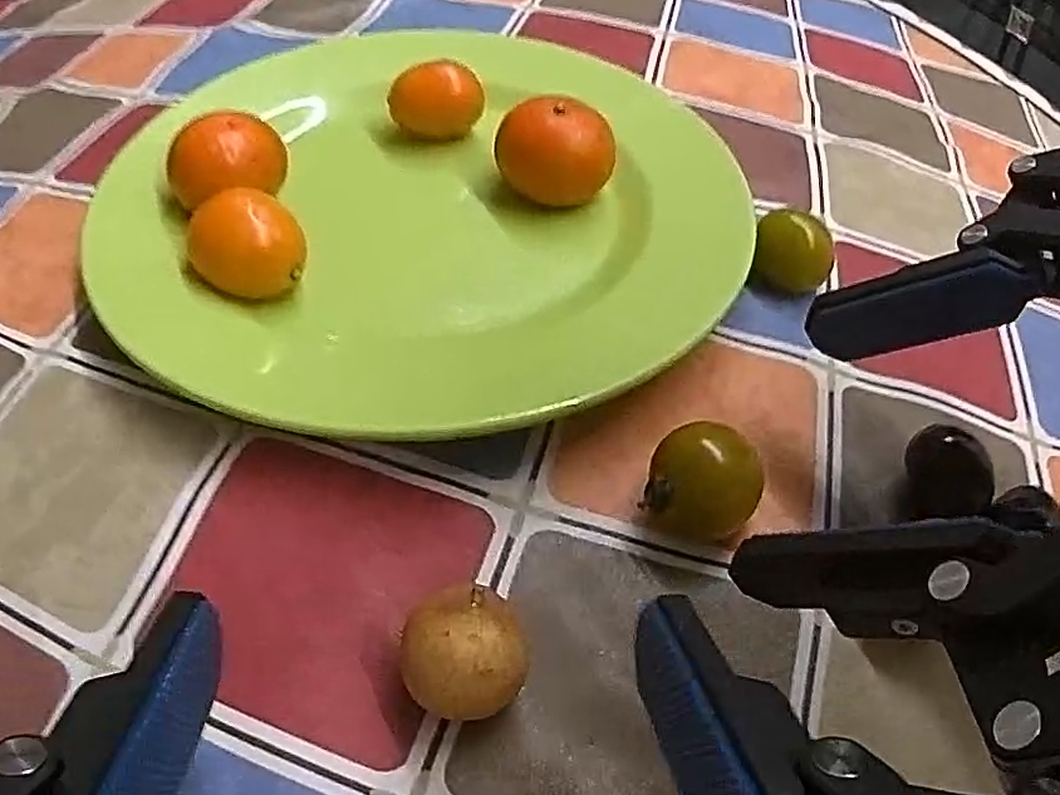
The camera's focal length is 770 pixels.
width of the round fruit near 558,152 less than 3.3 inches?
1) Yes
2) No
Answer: 1) Yes
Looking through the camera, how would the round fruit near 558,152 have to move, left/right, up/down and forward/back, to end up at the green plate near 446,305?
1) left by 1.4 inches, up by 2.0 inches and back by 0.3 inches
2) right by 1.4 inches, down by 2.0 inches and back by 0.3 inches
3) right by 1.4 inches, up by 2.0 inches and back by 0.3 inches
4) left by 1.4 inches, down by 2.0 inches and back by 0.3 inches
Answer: 4) left by 1.4 inches, down by 2.0 inches and back by 0.3 inches
